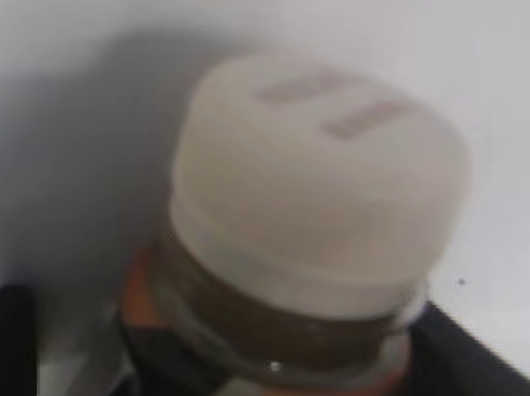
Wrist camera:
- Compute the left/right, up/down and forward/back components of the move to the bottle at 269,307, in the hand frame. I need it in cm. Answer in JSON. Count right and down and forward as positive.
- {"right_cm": 0.6, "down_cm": -3.0, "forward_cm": -3.7}
